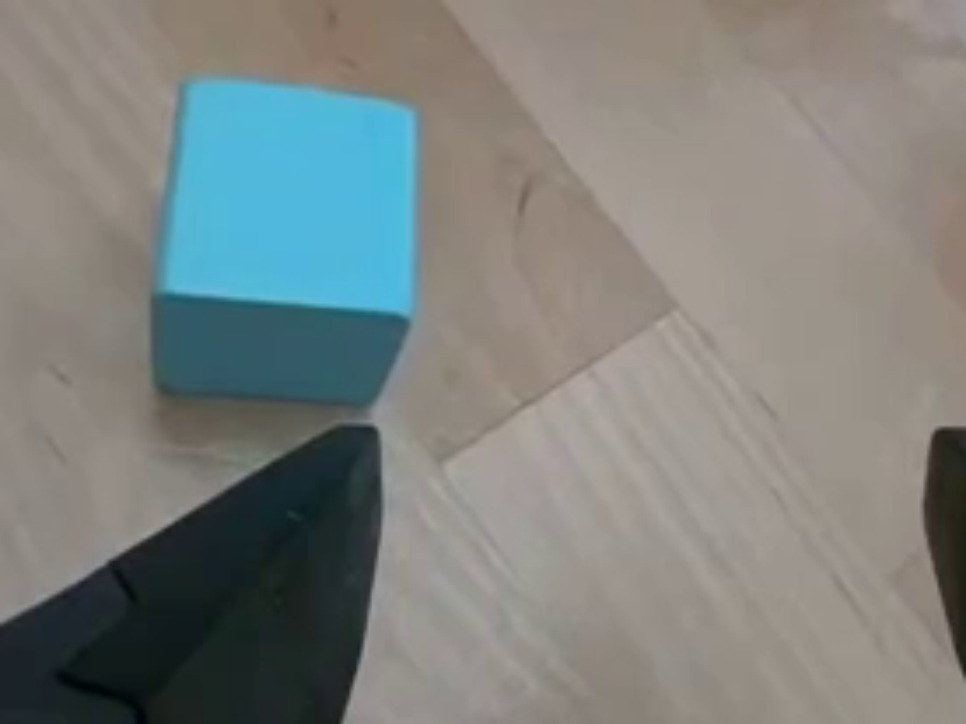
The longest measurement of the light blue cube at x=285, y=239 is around 41 mm.
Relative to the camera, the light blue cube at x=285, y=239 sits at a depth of 132 mm.
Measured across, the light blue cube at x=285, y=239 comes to 29 mm.
